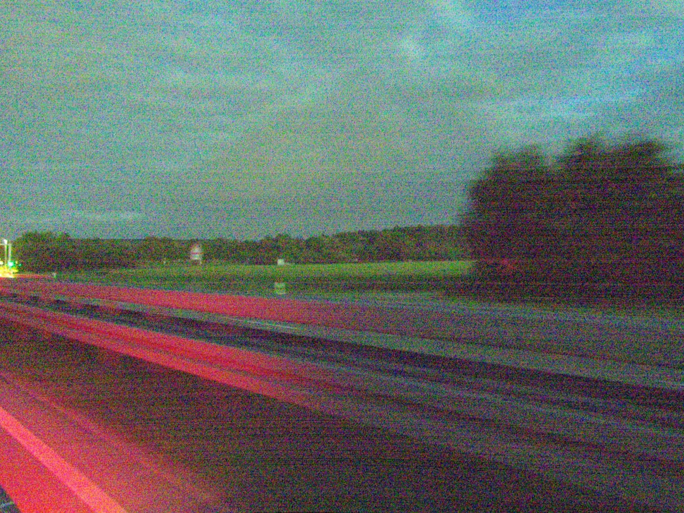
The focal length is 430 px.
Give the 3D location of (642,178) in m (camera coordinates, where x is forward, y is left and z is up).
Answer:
(17.69, -11.74, 2.98)

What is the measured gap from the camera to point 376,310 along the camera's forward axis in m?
17.7

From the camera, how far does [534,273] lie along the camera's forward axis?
60.9 ft

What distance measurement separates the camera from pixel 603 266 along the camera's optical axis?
17.6 meters

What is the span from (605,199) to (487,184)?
4610 mm

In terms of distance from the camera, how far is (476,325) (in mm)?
14205

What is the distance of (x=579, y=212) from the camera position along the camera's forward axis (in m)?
17.9

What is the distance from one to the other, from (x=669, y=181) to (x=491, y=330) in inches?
355

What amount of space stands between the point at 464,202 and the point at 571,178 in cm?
446

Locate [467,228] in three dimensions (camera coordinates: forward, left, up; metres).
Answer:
(21.84, -6.20, 1.38)

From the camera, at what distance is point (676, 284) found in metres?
16.5

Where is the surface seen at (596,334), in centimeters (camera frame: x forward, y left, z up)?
(1192, -673, -201)

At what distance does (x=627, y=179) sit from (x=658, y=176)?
977mm

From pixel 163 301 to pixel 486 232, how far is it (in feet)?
53.9

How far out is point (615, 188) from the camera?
17.5 meters

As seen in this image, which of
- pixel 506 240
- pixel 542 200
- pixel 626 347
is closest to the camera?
pixel 626 347

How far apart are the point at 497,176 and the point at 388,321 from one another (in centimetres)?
962

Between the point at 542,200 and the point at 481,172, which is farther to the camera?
the point at 481,172

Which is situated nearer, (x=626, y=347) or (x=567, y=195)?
(x=626, y=347)

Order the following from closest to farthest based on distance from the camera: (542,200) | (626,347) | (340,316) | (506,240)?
(626,347)
(340,316)
(542,200)
(506,240)

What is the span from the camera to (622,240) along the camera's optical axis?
1699 centimetres

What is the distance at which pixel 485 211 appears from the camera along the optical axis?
19259 millimetres

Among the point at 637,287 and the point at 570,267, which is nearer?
the point at 637,287
